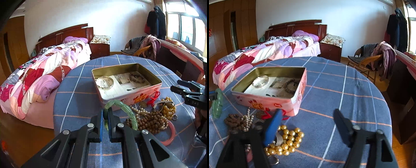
Given the open pink tin at (266, 102) and the round table at (352, 90), the farther one from the lens is the round table.
In the depth comparison of the spot at (350, 29) and the spot at (347, 138), the closer one is the spot at (347, 138).
From where the picture was taken, the spot at (252, 111) is about 17.1cm away.
Compared with the spot at (378, 105), the spot at (371, 32) is farther from the lens by 139.2cm.
From where the picture was taken, the spot at (358, 87) is about 24.7cm away.
Measured from the camera, the spot at (323, 91) is 24.3cm away.
